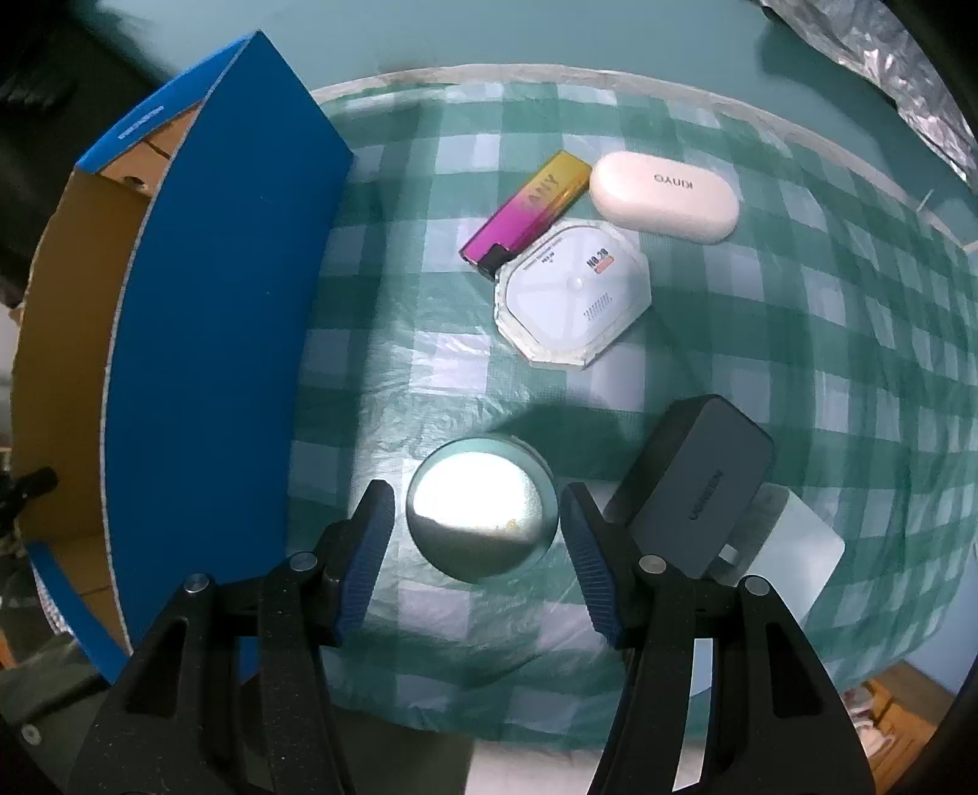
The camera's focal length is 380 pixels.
Question: How far away from the viewer does the octagonal white case at 572,294 sit? Report lengths in mm.
Answer: Around 141 millimeters.

Question: Give me the range from the camera to the pink-yellow lighter. Report lengths in mm.
Answer: Around 157 millimeters.

Question: Next, the distance between the octagonal white case at 572,294 and the pink-yellow lighter at 529,208. Report lengths in mm.
Answer: Around 50 millimeters.

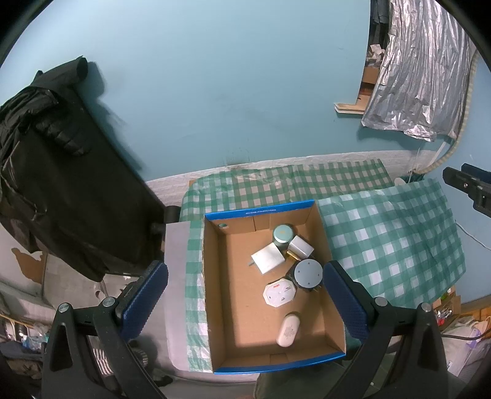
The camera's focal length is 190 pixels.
Question: How far away from the viewer does the white cube sit? Report lengths in mm.
Answer: Around 377 millimeters.

Question: Give me the range from the camera to the white flat adapter. Report lengths in mm.
Answer: Around 393 millimeters.

Question: Next, the distance between the white cube at 300,247 and the white octagonal plug at 280,293. Report lengths in mm.
Answer: Around 106 millimeters.

